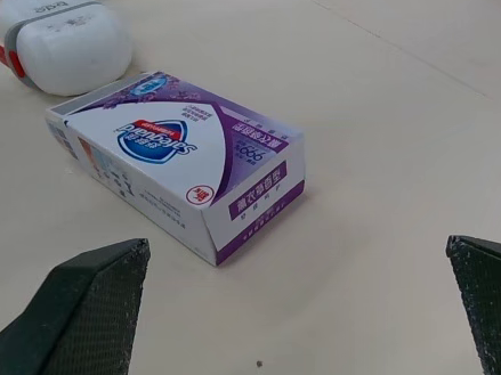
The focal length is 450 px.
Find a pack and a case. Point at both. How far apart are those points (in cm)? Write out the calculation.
Pack: pixel (182, 156), depth ≈ 18.0 cm
Case: pixel (63, 37), depth ≈ 24.9 cm
Gap in the image plane ≈ 11.2 cm
Depth gap = 24.9 - 18.0 = 6.9 cm
Total distance = √(gap in the image plane² + depth gap²) = √(11.2² + 6.9²) = 13.2 cm
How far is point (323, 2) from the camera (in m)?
0.378
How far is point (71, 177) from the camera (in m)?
0.221
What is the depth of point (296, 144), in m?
0.184
